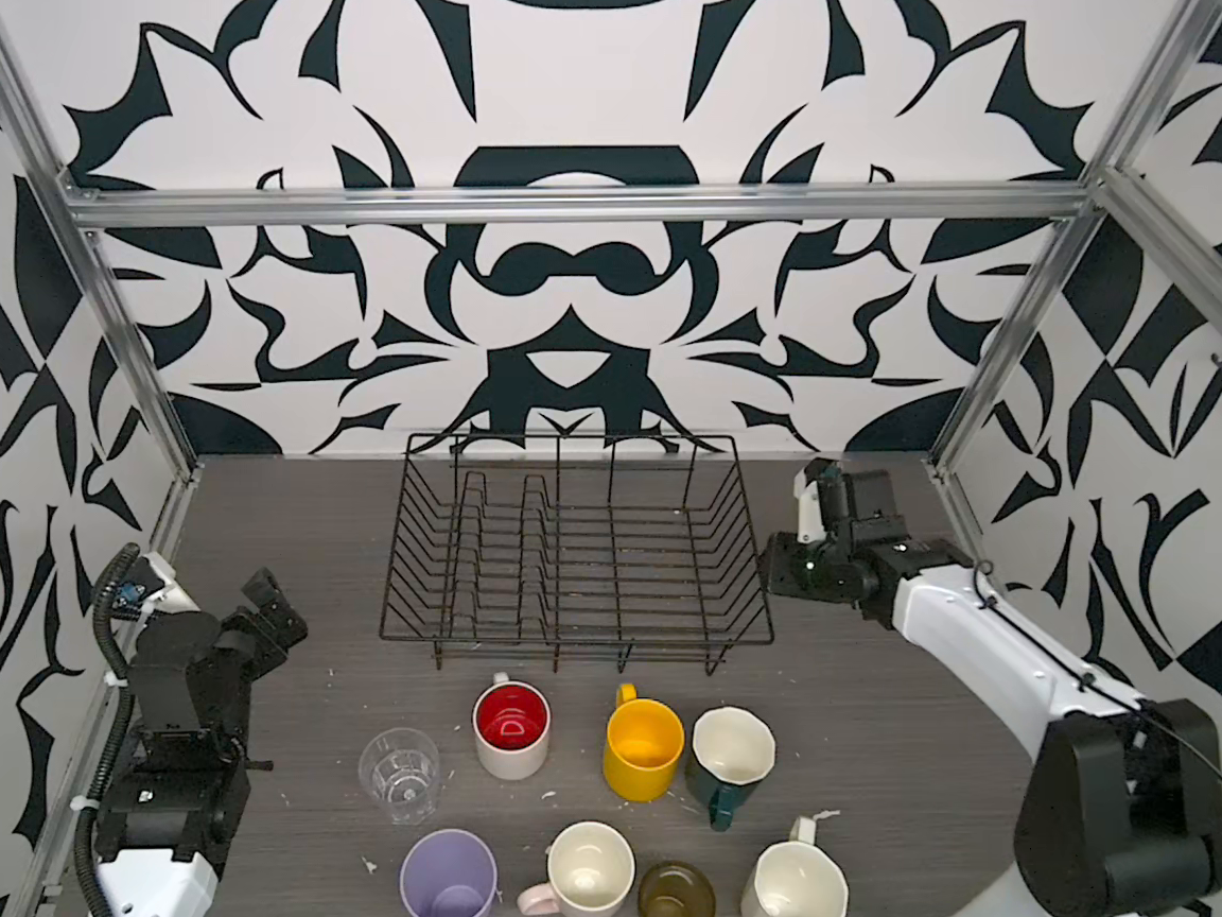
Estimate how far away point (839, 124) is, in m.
0.902
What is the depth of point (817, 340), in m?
1.128
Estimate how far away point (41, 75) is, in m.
0.858
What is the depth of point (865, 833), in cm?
88.1
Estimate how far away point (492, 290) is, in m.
1.067
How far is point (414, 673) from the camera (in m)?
0.995
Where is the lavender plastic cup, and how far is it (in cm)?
(449, 876), 72.9 cm
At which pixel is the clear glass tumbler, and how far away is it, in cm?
(399, 772), 91.0 cm
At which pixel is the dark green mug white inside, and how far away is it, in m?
(730, 745), 0.859 m
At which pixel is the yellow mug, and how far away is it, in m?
(644, 742), 0.914 m
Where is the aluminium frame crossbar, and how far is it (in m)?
(80, 207), 0.948 m
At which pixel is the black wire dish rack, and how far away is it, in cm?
(556, 542), 110.3 cm
